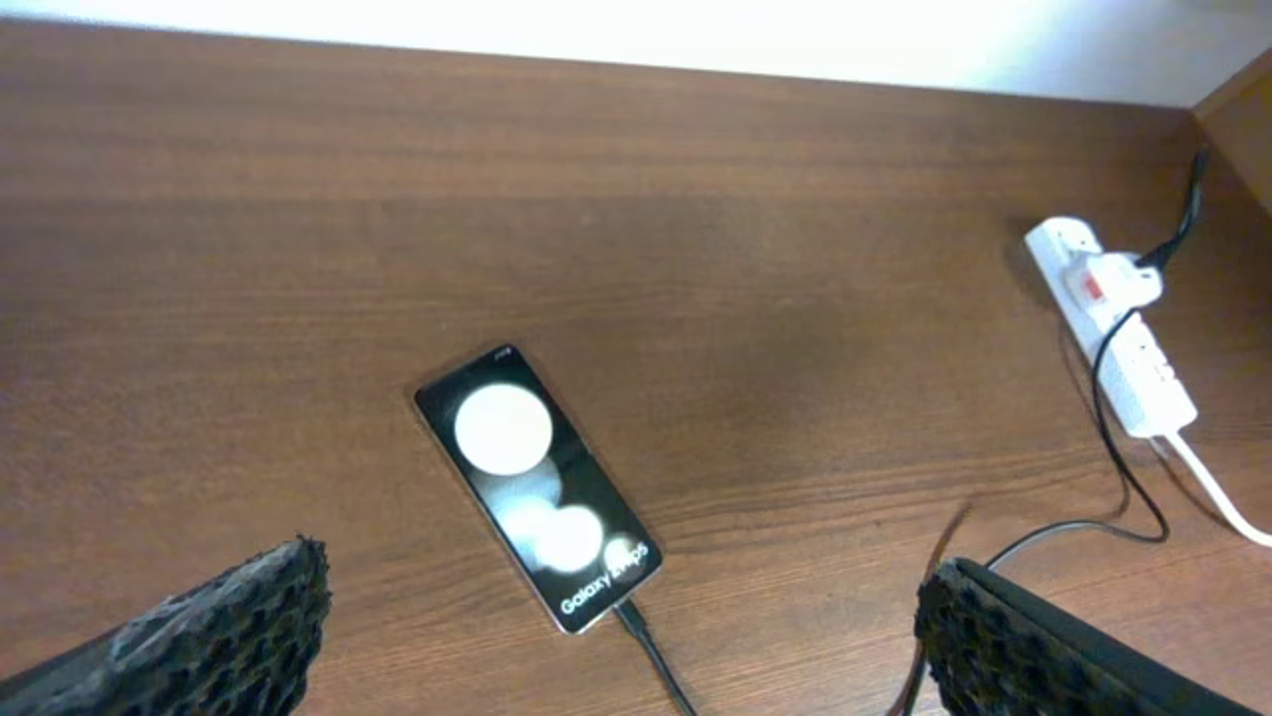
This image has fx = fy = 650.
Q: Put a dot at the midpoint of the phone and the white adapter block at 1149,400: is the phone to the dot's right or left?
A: Left
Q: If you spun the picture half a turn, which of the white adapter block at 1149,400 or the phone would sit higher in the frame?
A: The phone
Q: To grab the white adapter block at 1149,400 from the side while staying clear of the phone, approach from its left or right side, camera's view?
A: Right
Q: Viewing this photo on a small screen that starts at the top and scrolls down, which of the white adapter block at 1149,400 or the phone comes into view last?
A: The phone
